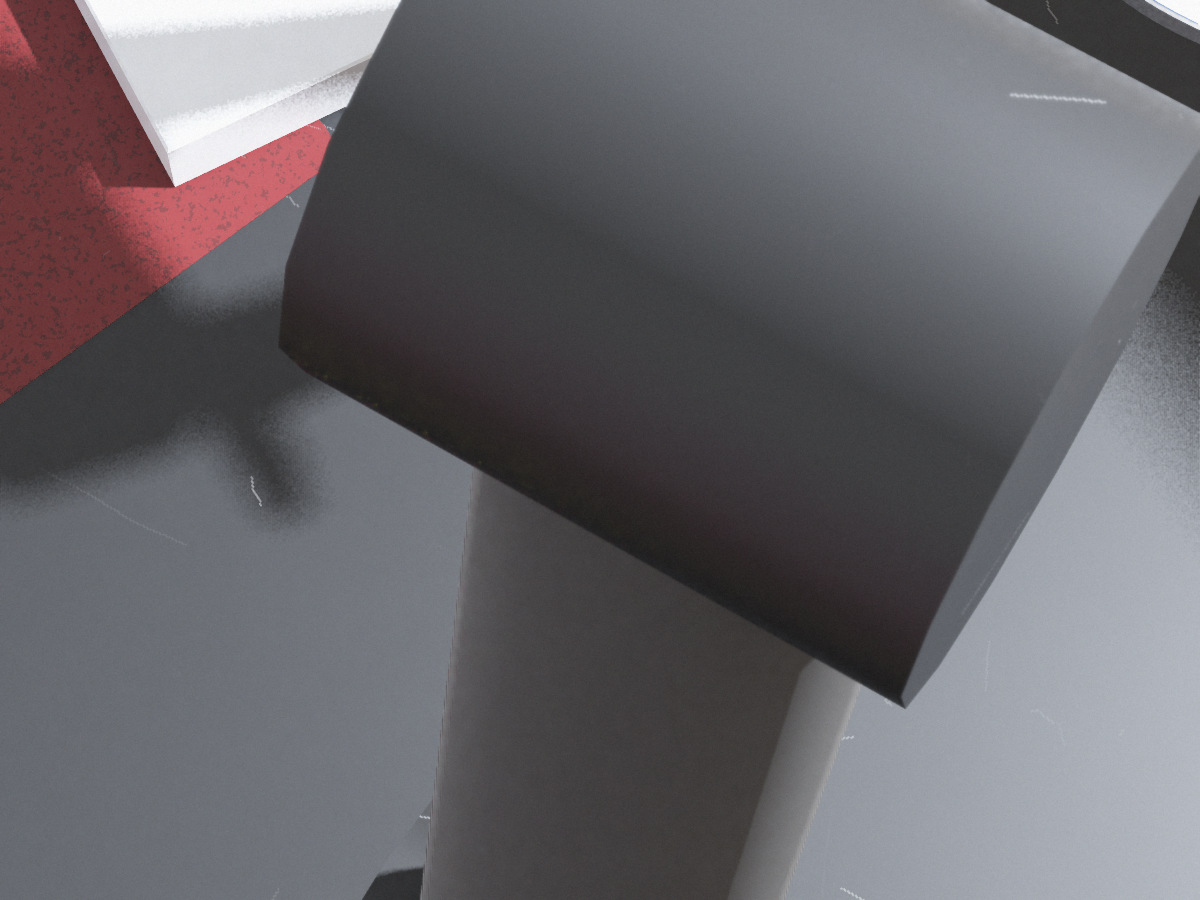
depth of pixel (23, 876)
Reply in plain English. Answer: It's roughly 0.973 meters from the lens.
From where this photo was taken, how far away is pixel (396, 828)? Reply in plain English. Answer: It's about 0.978 meters away.
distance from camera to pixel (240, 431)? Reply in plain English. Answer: It's 1.015 meters away.
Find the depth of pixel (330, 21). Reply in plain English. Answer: It's about 1.031 meters away.
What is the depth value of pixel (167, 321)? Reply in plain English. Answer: 1.026 meters, roughly.
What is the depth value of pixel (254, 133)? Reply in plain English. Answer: 1.034 meters from the camera.
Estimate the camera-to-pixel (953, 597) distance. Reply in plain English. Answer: Around 0.479 meters.
